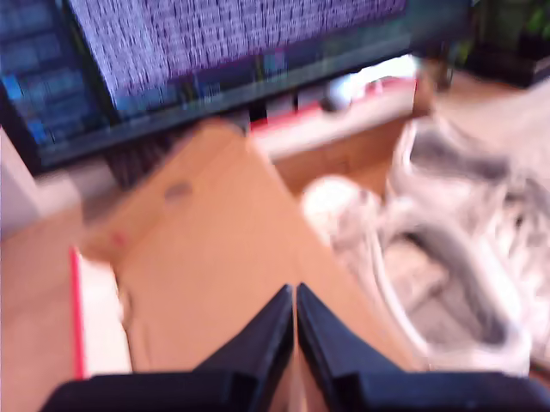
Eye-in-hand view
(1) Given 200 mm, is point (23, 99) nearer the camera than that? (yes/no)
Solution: no
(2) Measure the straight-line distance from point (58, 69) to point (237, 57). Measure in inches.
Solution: 6.7 in
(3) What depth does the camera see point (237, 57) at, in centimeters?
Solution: 41.5 cm
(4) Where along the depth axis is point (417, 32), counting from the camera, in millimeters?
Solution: 486 mm
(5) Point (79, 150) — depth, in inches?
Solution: 16.0 in
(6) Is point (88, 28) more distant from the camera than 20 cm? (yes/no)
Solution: yes
